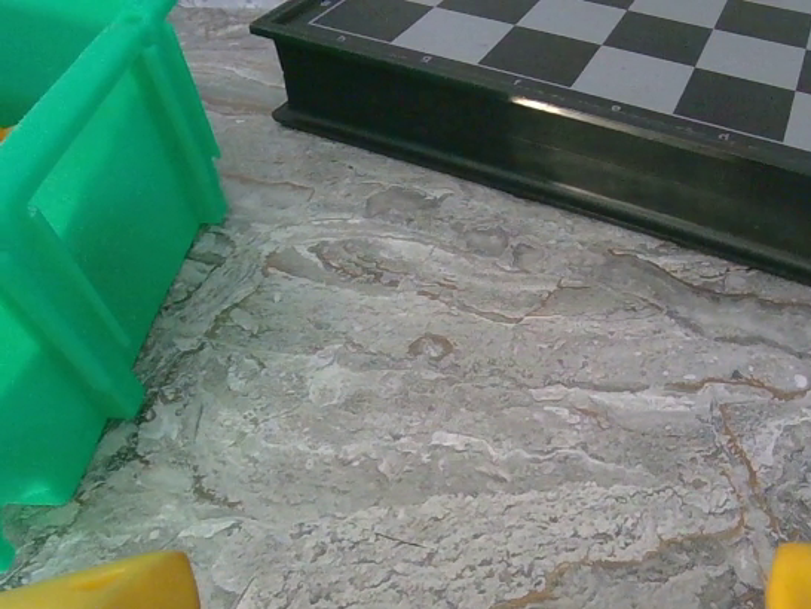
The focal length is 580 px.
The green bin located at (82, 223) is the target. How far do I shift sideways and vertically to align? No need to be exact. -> 11 centimetres to the left, 4 centimetres up
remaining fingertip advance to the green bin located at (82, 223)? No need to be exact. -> 8 centimetres
